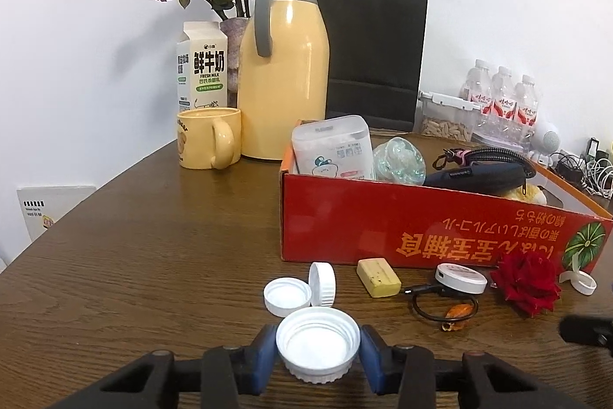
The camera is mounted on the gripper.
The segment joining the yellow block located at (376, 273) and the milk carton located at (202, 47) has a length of 48cm.
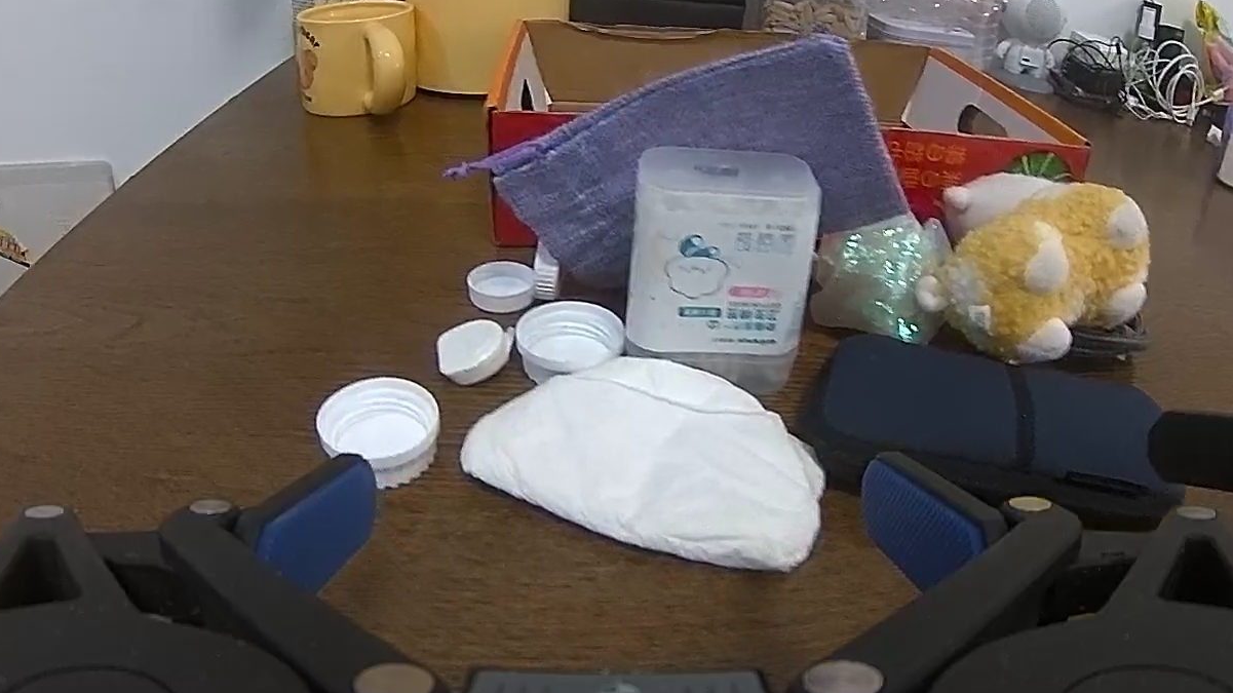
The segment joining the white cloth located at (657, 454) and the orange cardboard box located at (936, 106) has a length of 43cm.
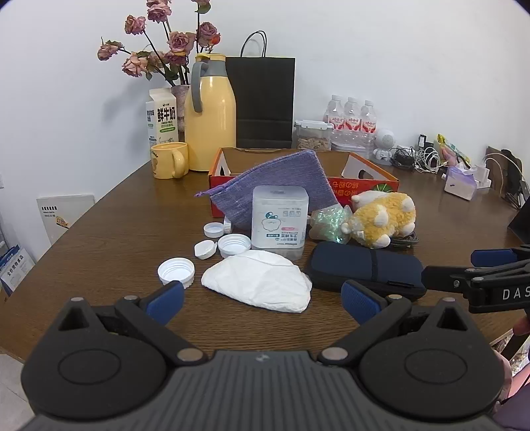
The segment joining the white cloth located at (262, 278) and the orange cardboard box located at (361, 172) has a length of 39cm.
